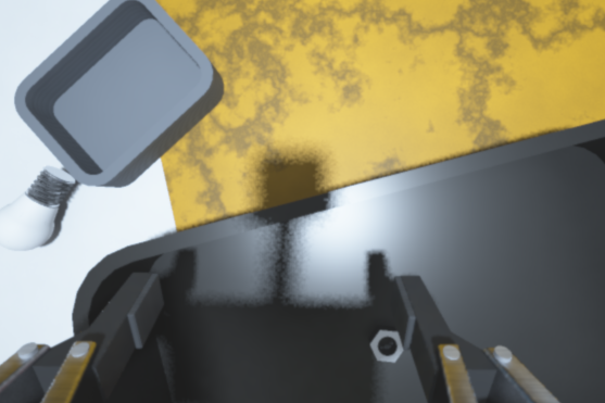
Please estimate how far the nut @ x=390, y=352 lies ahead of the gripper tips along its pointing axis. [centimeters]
Something like 2.6 cm.
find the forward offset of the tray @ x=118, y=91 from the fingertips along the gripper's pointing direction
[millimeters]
Something like 99 mm.
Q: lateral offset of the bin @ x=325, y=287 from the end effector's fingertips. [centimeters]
Probably 2.2 cm right.
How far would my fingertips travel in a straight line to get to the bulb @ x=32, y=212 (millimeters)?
About 141 mm straight-line.
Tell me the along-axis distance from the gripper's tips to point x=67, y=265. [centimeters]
5.8 cm from the fingertips.
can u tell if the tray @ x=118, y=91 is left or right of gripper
Going by the photo, left.
